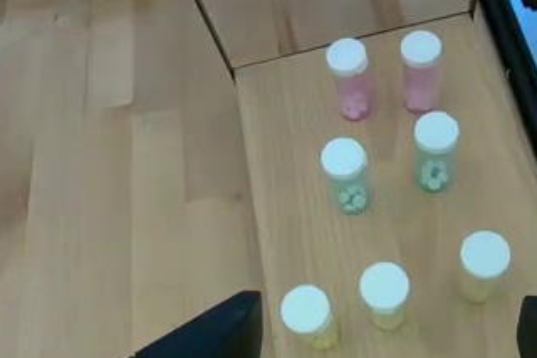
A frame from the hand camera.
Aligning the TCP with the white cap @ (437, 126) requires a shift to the right.
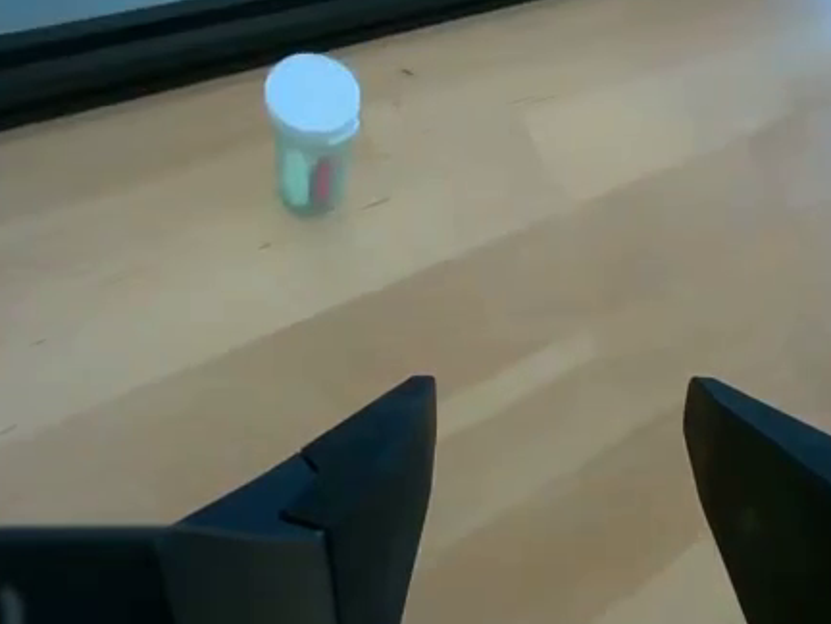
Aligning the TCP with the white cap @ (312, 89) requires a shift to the left.
